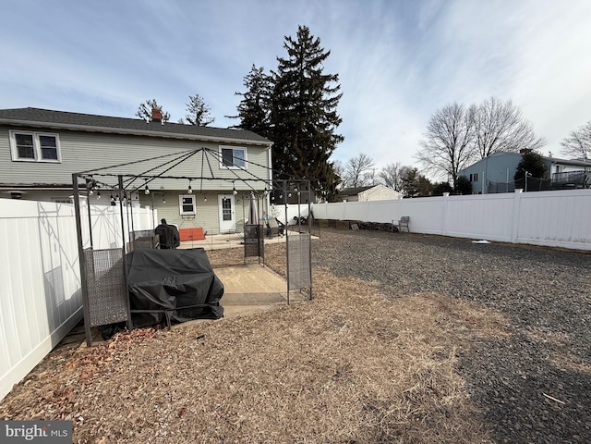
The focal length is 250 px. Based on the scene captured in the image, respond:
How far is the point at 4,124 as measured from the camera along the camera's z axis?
998 centimetres

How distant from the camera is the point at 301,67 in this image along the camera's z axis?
22.8m

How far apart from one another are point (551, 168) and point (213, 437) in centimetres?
3228

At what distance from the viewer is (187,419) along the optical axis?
1.89m

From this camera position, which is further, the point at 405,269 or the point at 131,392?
the point at 405,269

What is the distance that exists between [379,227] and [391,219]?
0.89 meters

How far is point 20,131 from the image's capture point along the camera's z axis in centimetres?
1030

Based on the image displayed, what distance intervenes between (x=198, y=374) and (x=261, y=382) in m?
0.65

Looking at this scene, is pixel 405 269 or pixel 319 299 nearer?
pixel 319 299

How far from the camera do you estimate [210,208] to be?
1396cm

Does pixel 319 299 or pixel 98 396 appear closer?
pixel 98 396

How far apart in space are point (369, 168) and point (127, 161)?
141 ft

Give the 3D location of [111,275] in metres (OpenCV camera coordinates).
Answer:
(-2.29, 0.66, 3.13)

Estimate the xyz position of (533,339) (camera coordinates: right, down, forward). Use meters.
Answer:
(2.76, 1.37, 2.93)

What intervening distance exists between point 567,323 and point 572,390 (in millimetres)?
1748

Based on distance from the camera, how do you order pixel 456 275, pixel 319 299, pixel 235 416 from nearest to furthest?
pixel 235 416 → pixel 319 299 → pixel 456 275

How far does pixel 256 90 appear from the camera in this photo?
2677 centimetres

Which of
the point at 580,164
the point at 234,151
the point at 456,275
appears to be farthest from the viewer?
the point at 580,164

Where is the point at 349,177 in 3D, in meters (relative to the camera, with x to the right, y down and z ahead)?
(10.33, -8.57, 48.28)

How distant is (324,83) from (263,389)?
2520cm

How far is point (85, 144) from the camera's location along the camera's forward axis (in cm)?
1122

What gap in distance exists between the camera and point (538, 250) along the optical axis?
7.98m

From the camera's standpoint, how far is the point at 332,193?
24219 millimetres
